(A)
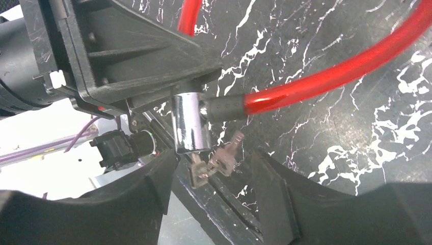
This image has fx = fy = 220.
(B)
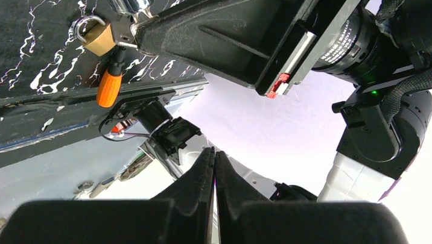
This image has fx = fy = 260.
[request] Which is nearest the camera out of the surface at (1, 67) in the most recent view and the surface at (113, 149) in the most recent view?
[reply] the surface at (1, 67) in the most recent view
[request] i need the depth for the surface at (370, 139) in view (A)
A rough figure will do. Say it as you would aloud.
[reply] two hundred seventy-one millimetres
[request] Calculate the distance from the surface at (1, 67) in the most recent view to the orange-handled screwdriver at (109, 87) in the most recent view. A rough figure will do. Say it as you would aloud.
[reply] one hundred thirty-four millimetres
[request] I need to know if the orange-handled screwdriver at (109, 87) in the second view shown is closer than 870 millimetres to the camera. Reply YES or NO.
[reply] YES
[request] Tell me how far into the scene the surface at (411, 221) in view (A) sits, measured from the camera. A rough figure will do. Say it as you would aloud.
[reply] thirty-two millimetres
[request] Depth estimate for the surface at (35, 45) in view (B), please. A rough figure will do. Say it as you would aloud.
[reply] two hundred thirty-six millimetres
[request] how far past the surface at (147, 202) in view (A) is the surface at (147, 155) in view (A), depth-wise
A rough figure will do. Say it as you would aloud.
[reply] four hundred ninety-five millimetres
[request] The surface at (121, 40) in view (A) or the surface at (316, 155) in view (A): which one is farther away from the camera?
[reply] the surface at (316, 155) in view (A)
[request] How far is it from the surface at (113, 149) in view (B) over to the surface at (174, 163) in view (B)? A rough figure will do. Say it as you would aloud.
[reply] two hundred thirty-eight millimetres
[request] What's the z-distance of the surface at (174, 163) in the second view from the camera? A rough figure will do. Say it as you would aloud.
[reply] five hundred thirty-four millimetres
